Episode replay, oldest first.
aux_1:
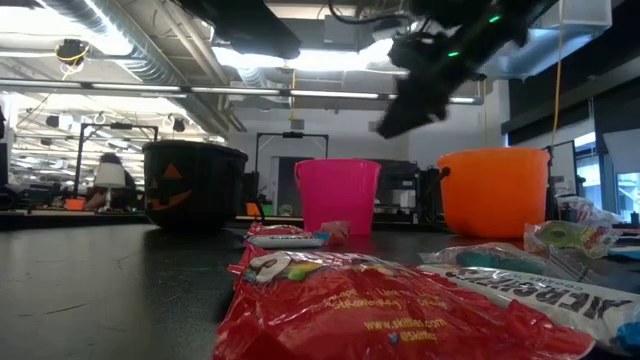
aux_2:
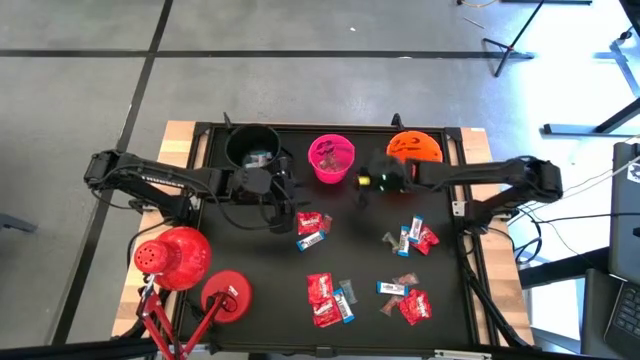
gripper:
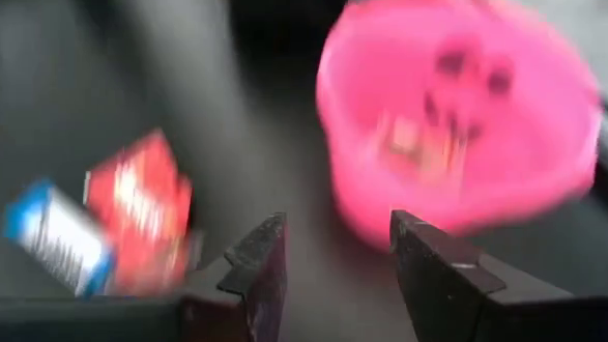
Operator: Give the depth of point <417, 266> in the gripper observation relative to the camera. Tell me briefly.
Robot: Roughly 86 millimetres.
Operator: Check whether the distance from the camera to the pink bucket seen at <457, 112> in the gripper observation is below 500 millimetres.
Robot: Yep.
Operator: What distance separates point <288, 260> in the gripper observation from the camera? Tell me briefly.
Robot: Depth: 248 millimetres.
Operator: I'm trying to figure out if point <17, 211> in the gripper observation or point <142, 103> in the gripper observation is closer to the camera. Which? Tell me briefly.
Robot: Looks like point <17, 211> in the gripper observation.
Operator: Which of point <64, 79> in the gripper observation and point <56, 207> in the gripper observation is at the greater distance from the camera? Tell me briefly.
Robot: Point <64, 79> in the gripper observation is further.
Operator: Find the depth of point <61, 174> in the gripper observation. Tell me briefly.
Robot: Point <61, 174> in the gripper observation sits about 279 millimetres away.
